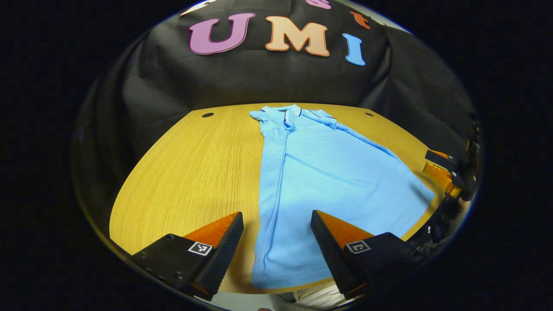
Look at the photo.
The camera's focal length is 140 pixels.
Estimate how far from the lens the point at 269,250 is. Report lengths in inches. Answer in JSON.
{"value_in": 5.3}

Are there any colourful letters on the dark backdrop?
Yes, there are

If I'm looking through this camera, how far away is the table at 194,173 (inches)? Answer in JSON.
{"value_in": 9.5}

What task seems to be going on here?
Probably folding or handling clothing

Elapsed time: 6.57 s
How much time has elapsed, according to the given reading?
6.57 s

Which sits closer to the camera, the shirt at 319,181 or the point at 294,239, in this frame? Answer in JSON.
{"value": "point at 294,239"}

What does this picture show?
A fisheye view of a gripper with orange and black fingers over a light blue collared garment on a wooden surface, with colourful letters on a dark backdrop behind.

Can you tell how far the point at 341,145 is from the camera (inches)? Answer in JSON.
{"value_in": 12.7}

